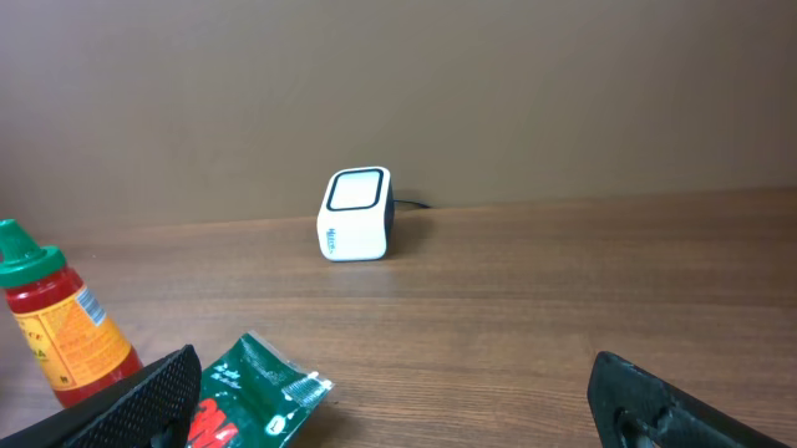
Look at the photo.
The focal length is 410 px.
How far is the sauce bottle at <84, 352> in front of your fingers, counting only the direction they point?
169 millimeters.
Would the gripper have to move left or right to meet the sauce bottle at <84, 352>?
Left.
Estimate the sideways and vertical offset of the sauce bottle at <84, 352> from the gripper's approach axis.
244 millimeters left; 152 millimeters down.
